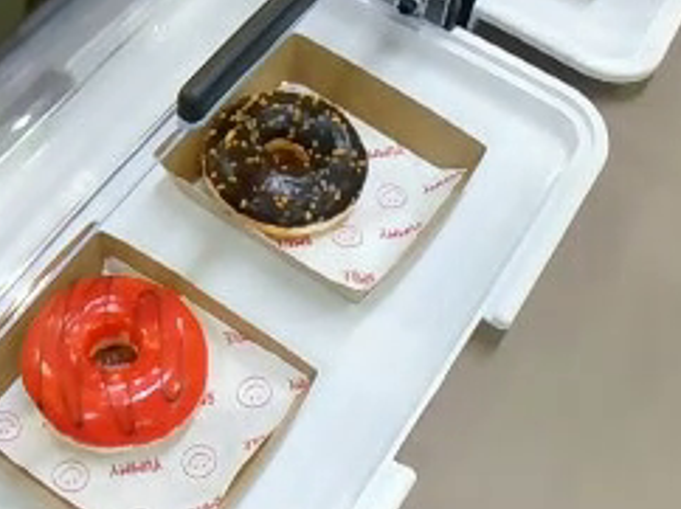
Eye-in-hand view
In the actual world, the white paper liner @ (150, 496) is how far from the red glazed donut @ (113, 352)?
0.073 metres
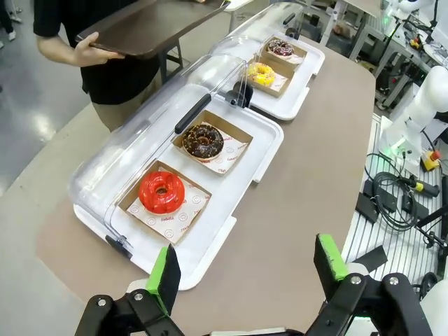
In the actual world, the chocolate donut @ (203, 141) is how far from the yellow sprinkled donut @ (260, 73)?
0.322 metres
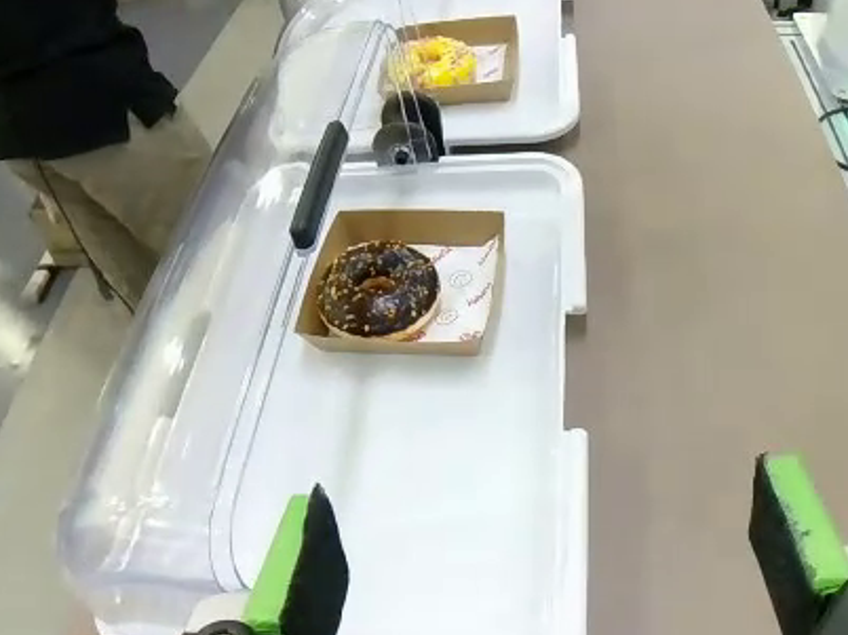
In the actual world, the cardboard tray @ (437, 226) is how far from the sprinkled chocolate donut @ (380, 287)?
0.080 metres
